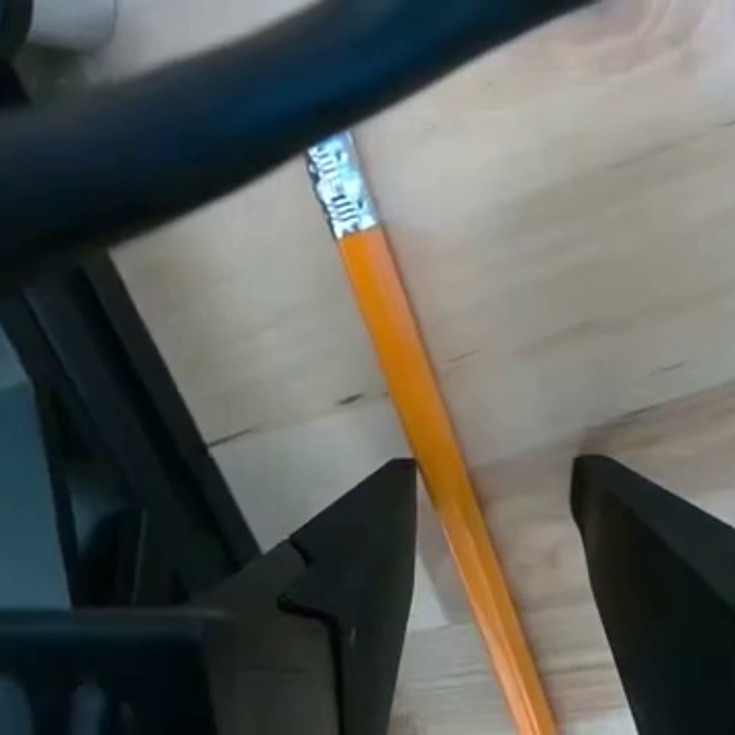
Q: Find how much the orange pencil at (407, 388) is above or below the end effector axis, per the wrist camera.
A: Around 0.018 meters up, I think.
Q: quick check: the orange pencil at (407, 388) left or right of the tool tip
A: Pretty sure it's left.
